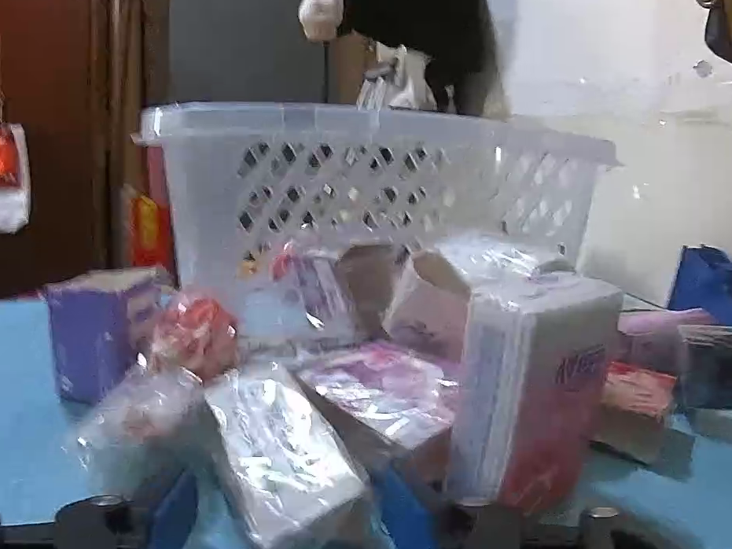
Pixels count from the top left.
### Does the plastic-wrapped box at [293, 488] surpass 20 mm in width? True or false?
True.

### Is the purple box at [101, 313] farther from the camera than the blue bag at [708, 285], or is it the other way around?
The blue bag.

